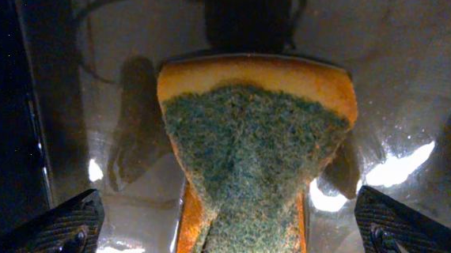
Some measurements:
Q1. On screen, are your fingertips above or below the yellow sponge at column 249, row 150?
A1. Below.

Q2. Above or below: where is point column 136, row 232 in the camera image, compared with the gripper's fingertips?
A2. Below.

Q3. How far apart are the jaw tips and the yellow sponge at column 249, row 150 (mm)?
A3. Roughly 30 mm.

